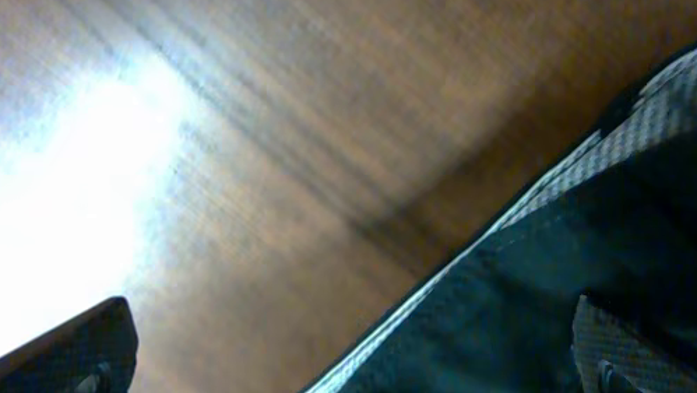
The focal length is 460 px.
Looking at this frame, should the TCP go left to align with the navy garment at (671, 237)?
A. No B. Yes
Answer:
A
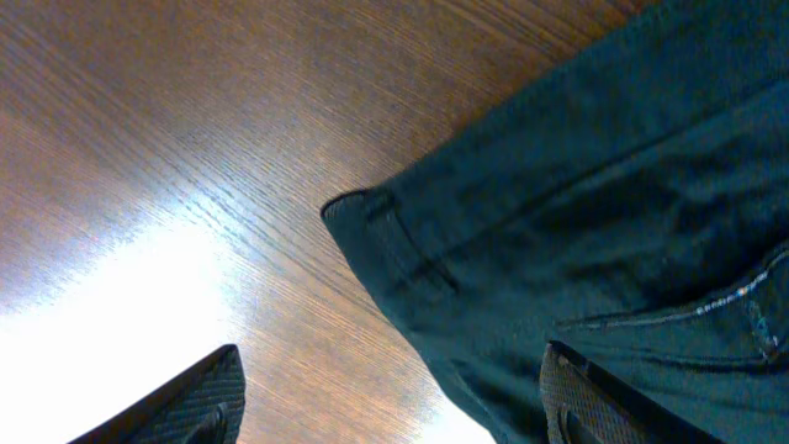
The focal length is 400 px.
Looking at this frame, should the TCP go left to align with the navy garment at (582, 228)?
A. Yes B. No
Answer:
B
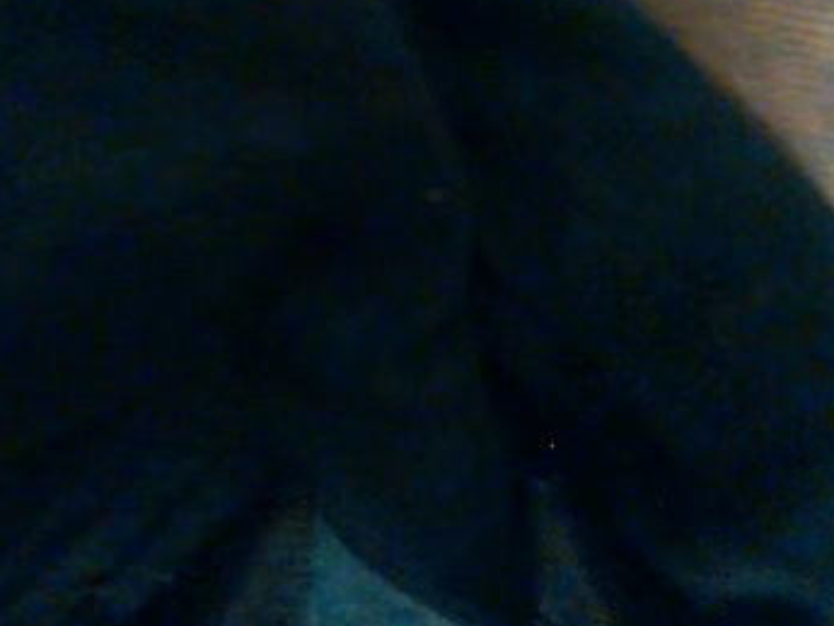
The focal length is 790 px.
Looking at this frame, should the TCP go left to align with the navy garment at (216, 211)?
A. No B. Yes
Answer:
B
